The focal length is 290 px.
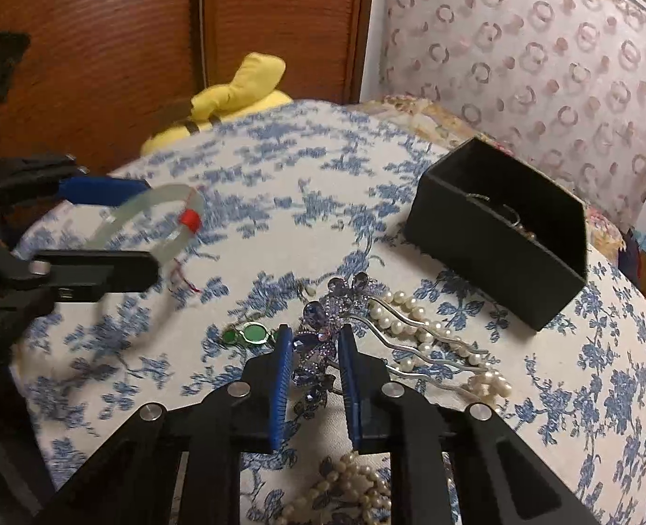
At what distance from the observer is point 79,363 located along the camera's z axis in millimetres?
122

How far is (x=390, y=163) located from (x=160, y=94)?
726 millimetres

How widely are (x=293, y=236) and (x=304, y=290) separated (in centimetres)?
4.7

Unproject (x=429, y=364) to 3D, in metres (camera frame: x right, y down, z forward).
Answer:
(0.059, 0.056, 0.146)

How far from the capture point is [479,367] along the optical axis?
0.144 m

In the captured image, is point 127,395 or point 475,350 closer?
point 127,395

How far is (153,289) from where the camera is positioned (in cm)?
16.4

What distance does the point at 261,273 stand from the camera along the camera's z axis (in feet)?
0.591

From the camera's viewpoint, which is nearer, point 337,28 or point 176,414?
point 176,414

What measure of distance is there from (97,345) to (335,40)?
1.270 m

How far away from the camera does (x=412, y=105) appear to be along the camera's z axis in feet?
3.742

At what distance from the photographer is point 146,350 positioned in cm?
13.6

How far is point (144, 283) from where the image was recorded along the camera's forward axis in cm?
9.8

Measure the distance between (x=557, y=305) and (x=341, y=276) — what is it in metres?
0.147

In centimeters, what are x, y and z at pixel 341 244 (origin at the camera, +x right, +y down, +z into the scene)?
(1.3, -1.2, 20.2)

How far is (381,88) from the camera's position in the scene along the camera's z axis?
77.68 inches

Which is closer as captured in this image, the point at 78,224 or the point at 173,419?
the point at 173,419
